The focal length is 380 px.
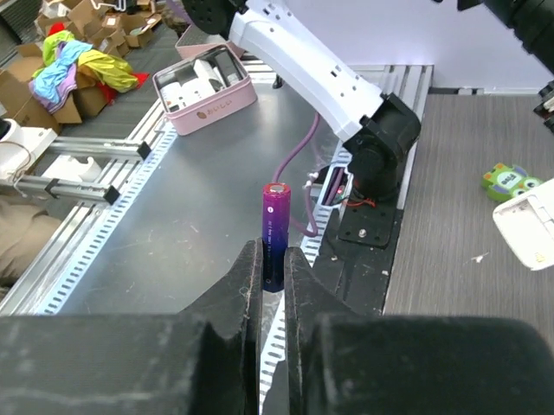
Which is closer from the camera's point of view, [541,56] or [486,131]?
[541,56]

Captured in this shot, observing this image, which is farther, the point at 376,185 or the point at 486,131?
the point at 486,131

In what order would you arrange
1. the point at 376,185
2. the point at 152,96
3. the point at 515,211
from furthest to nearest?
the point at 152,96 > the point at 376,185 > the point at 515,211

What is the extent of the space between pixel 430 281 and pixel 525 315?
105 millimetres

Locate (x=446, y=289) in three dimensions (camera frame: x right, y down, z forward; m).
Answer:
(0.206, 0.099, 0.449)

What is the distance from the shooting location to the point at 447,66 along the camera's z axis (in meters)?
0.693

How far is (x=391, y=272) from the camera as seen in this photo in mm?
479

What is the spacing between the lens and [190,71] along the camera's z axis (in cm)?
85.5

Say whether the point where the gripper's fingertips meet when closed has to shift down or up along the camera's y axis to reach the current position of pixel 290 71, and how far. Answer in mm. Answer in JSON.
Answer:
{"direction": "up", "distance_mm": 179}

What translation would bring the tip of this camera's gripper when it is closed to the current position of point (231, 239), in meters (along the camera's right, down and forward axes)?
(-0.068, 0.032, 0.424)

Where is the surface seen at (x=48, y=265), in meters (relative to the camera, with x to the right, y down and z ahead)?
(-0.392, 0.100, 0.642)

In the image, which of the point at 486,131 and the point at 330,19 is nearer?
the point at 486,131

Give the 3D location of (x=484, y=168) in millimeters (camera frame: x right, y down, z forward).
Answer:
(303, -57, 538)

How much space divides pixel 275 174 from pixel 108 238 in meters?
0.307

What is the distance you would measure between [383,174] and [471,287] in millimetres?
172

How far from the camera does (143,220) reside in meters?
0.648

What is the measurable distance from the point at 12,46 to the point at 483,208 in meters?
3.909

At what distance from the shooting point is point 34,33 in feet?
10.729

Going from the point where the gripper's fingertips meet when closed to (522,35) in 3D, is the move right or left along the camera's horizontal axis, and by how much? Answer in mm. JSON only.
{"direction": "right", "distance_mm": 170}

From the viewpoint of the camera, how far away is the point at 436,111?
2.074 ft

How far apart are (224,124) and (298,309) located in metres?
0.709

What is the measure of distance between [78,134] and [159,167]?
81.71 inches

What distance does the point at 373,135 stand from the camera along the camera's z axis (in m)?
0.433

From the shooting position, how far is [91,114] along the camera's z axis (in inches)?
99.46

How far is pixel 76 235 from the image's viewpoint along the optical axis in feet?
2.197

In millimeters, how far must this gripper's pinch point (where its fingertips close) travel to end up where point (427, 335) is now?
117

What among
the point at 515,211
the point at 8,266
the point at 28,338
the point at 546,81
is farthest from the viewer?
the point at 8,266
